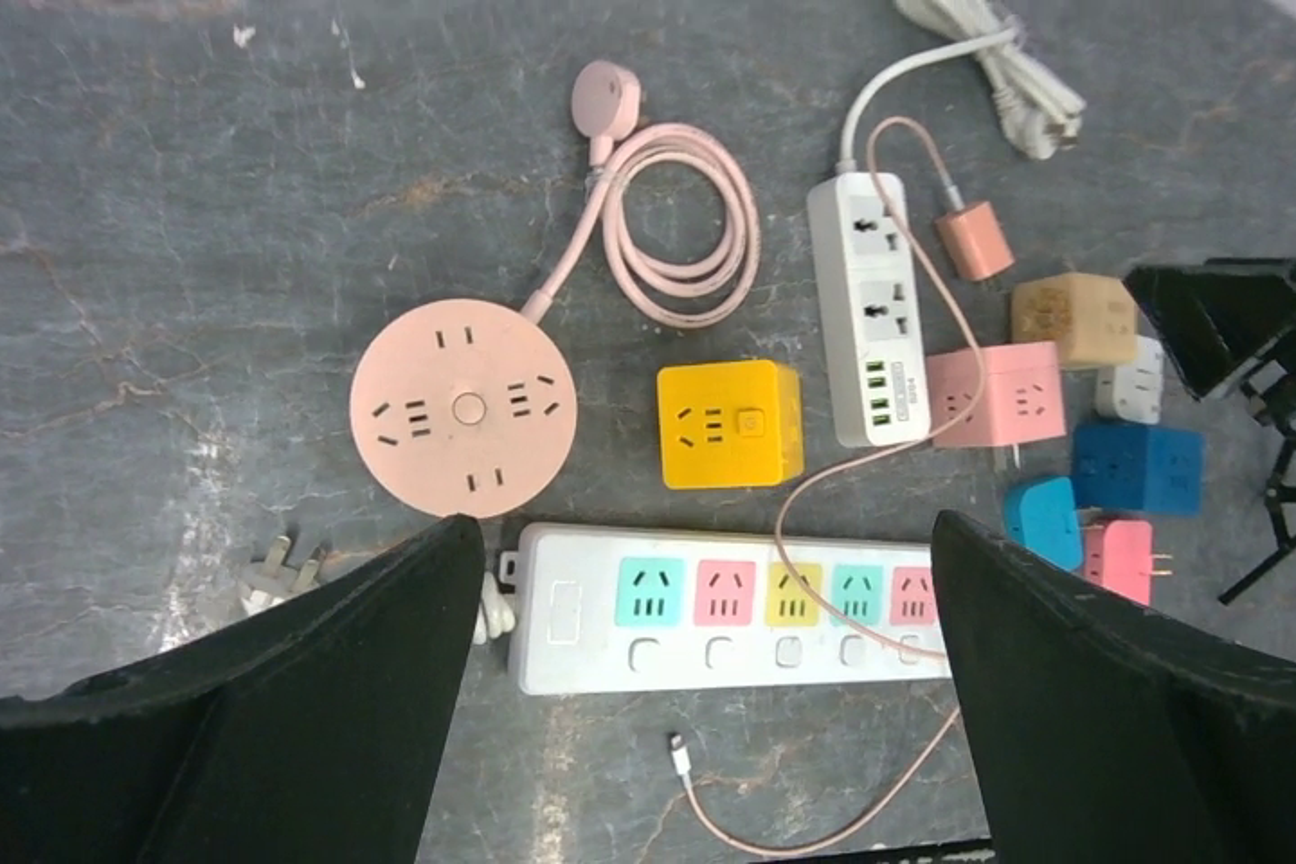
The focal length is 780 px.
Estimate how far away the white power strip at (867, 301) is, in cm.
44.7
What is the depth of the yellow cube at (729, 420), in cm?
36.5
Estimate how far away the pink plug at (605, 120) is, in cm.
36.2
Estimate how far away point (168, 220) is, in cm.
32.7
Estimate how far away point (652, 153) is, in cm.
40.1
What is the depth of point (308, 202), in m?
0.35
